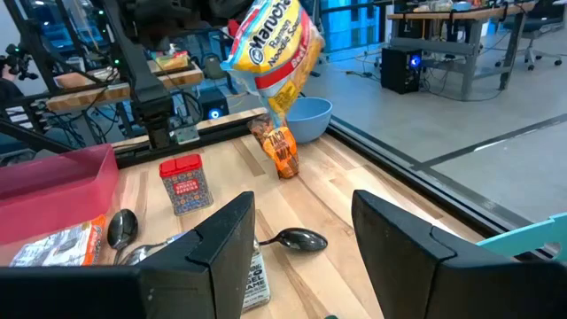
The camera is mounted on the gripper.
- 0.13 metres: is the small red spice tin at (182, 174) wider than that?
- no
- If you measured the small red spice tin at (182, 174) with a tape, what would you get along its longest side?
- about 0.088 metres
